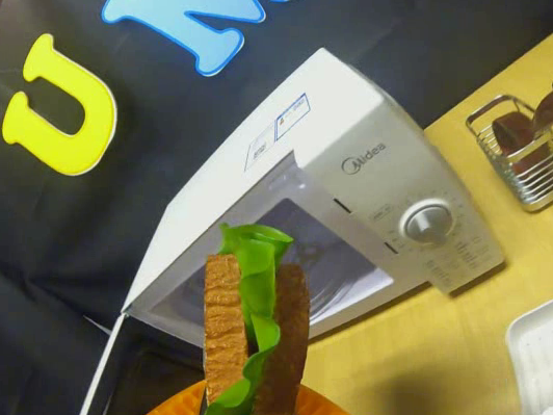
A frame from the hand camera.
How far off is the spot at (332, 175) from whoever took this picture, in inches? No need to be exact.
9 inches
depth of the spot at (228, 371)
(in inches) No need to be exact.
4 inches
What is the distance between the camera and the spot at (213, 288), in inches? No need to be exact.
5 inches
